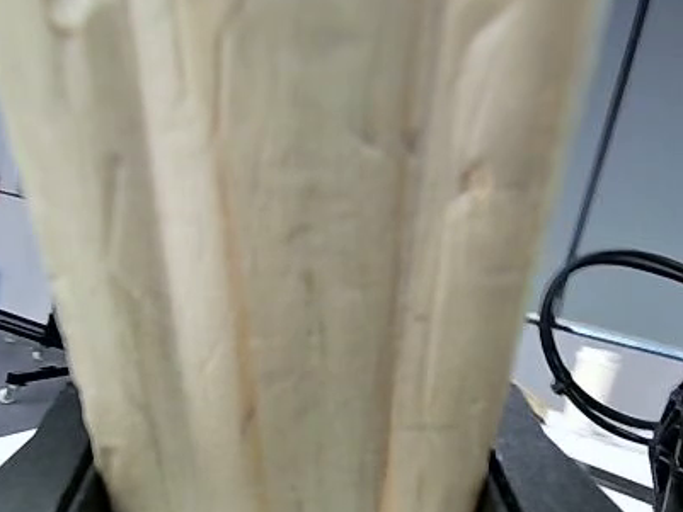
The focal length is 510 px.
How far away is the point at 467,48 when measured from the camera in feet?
0.134

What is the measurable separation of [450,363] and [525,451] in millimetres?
18

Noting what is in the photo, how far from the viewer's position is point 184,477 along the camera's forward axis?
0.052 metres

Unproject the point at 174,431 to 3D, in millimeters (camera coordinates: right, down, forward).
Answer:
(-17, 18, 51)

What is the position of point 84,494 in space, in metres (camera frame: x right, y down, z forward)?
(-0.027, 0.025, 0.050)

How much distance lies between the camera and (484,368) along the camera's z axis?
0.168ft

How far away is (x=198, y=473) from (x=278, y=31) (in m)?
0.043

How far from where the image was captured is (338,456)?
53mm

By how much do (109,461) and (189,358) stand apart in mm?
17

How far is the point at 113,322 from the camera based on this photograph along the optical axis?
4.9cm

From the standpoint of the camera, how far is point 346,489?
5.4cm

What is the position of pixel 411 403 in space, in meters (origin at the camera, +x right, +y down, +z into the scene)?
(0.007, 0.015, 0.052)

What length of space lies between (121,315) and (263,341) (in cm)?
1.4

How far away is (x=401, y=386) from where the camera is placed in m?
0.051

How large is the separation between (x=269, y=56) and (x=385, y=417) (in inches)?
1.38

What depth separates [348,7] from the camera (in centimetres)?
3.9

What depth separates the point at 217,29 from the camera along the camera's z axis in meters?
0.039

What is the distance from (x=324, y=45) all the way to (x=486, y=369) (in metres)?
0.033
